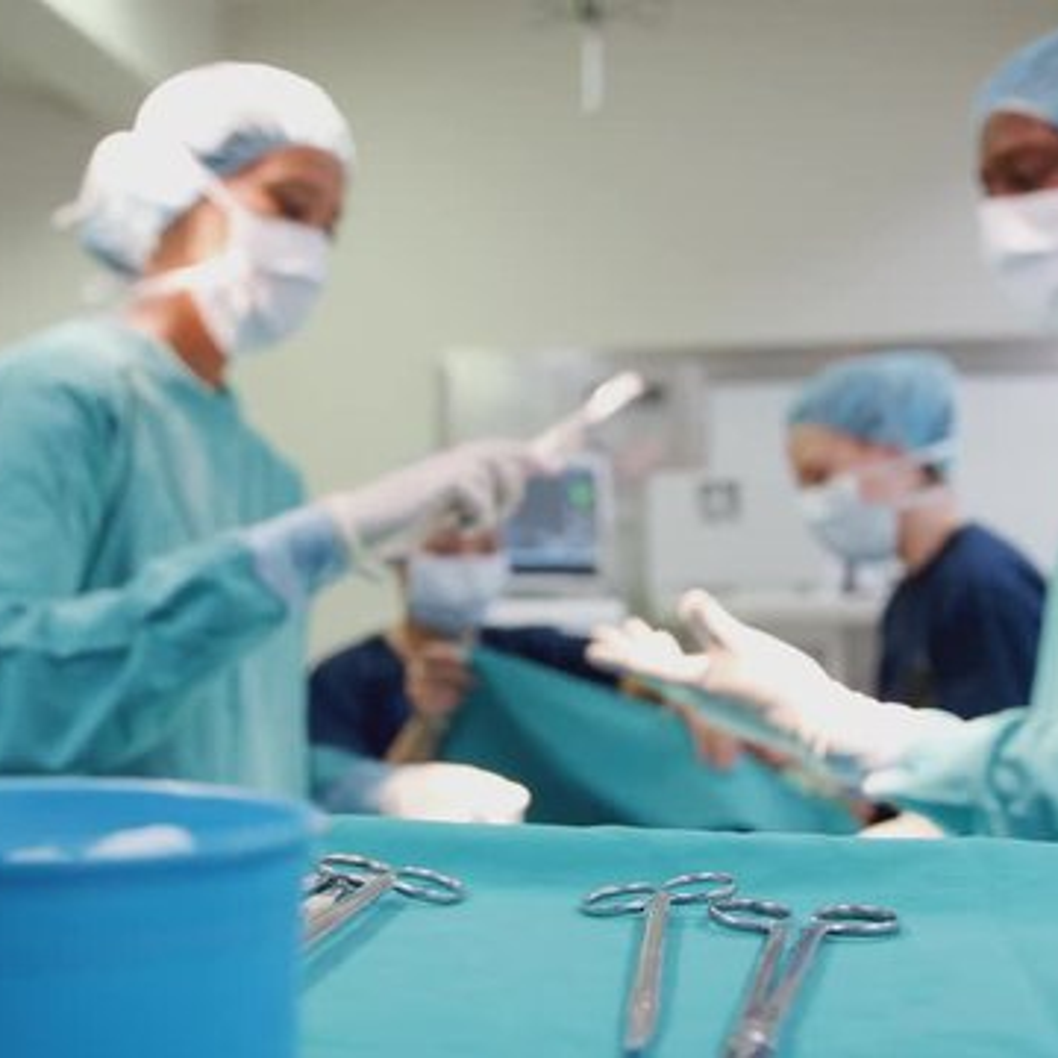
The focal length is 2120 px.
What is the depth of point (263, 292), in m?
1.660
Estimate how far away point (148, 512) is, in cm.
171.6
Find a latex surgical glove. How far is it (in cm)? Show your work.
Location: (765, 683)
Opposite edges: (595, 630), (959, 721)
Span in the image = √((959 − 595)² + (721 − 630)²) = 375 px
Actual span ≈ 23.3 cm
Depth = focal length × actual span ÷ span in the image = 2120 × 23.3 ÷ 375 = 131.7 cm
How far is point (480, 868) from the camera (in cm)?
116.3
